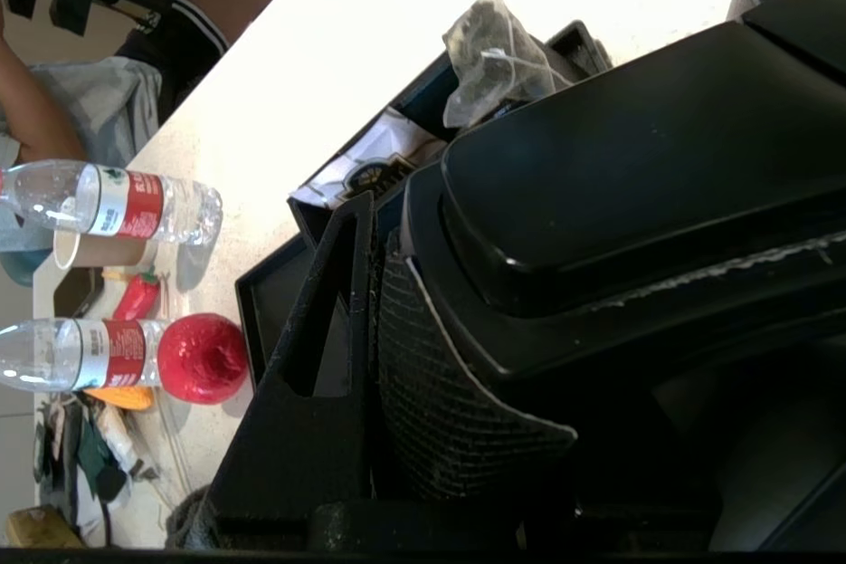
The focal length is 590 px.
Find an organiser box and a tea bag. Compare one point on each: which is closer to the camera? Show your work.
Organiser box: at (382, 173), depth ~ 32.4 cm
Tea bag: at (495, 57), depth ~ 23.8 cm
Depths: 23.8 < 32.4
Closer: tea bag
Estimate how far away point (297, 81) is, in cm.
51.5
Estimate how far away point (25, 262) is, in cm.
116.3
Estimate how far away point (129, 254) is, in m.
0.672
